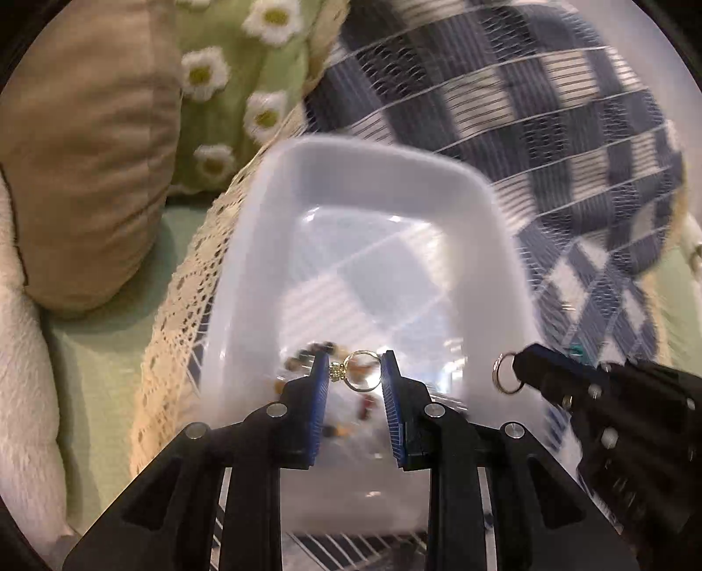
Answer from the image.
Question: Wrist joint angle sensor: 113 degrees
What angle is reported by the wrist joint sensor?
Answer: 113 degrees

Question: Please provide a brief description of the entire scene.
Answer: A black gripper holds a small ring above a translucent white plastic container that has several small items inside it. The container rests on a dark blue and white checked fabric with a cream lace edge. Cushions, one of them green with a daisy pattern, are visible towards the upper left, and another ring appears near a black mechanical part on the right.

Question: I need the actual distance from the white plastic tray @ column 500, row 229 to the spot at pixel column 489, row 90, not the on-screen one. I need it in inches. Leave out the unit.
Answer: 6.8

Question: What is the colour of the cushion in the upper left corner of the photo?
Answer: Brown or tan

Question: In this image, which is closer: the spot at pixel column 549, row 394 or the white plastic tray @ column 500, row 229?
Answer: spot at pixel column 549, row 394

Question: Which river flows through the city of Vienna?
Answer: The Danube flows through the city of Vienna.

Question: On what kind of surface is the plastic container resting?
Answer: A checked cloth with a lace edge

